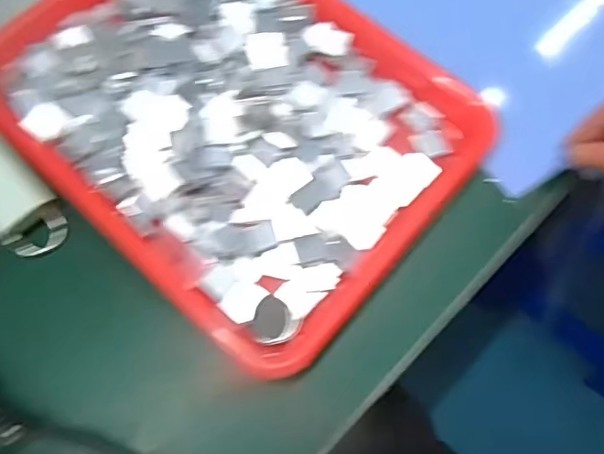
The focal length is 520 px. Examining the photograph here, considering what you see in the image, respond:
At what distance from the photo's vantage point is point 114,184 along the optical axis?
35.6cm

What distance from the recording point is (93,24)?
398 mm

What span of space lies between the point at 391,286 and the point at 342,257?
36 millimetres

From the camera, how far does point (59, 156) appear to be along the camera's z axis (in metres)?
0.357

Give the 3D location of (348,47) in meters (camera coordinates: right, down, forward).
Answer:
(0.035, -0.141, 0.399)

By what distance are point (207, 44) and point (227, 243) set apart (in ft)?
0.527

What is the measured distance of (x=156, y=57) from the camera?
1.277 feet

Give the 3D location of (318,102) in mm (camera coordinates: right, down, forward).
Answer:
(12, -93, 385)

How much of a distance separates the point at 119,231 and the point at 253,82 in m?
0.144

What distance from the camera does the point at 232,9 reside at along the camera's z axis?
410 millimetres

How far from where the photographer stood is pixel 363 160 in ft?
1.238

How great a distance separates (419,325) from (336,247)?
0.074 metres

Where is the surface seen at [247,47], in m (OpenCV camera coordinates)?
(-0.043, -0.140, 0.396)

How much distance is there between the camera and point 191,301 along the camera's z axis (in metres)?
0.331

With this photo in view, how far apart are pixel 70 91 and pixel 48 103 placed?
0.018 m

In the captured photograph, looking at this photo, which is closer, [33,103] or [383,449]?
[33,103]

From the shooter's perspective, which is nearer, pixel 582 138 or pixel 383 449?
pixel 582 138

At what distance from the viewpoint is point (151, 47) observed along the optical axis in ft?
1.289

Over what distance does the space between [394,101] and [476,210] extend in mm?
100

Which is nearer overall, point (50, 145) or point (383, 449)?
point (50, 145)

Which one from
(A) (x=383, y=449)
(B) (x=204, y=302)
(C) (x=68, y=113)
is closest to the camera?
(B) (x=204, y=302)

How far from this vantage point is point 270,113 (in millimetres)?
376

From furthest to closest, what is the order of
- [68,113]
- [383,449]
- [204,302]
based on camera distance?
[383,449] > [68,113] > [204,302]
